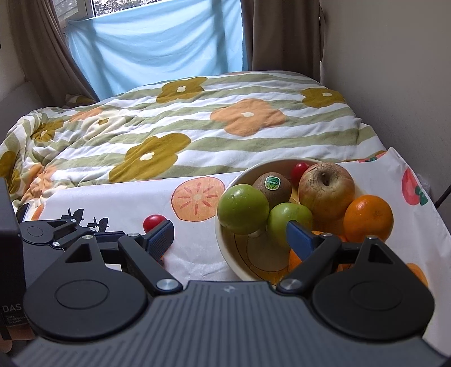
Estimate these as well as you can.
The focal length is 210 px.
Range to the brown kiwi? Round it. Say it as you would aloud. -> twenty-four centimetres
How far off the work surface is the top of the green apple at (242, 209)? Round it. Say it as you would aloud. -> six centimetres
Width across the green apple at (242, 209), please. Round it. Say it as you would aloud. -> five centimetres
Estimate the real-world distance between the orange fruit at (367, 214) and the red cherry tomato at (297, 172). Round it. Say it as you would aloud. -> twelve centimetres
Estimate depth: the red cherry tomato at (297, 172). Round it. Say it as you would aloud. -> twenty-eight centimetres
